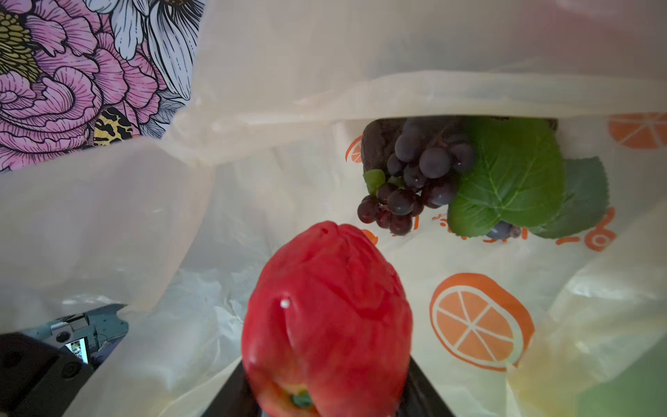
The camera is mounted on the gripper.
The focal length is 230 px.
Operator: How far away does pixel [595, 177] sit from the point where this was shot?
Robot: 4.4 inches.
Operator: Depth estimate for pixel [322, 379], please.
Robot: 2.4 inches.
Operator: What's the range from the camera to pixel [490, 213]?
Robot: 5.6 inches.
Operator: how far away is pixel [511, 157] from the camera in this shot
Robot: 5.1 inches.
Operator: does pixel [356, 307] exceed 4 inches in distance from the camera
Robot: Nope.
